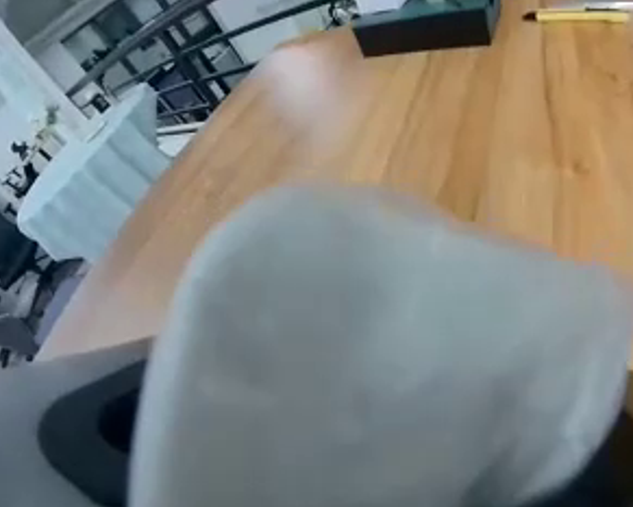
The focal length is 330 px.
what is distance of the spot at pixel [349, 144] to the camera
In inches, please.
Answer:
About 17.2 in from the camera.
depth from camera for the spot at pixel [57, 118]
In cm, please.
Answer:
Approximately 138.7 cm.
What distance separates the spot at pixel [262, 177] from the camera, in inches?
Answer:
Estimated at 19.5 in.
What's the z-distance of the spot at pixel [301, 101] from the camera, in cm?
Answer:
Depth: 56.7 cm.
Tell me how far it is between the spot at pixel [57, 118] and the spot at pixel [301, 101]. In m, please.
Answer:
The distance is about 1.604 m.
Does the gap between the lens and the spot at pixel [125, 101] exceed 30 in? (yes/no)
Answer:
Yes
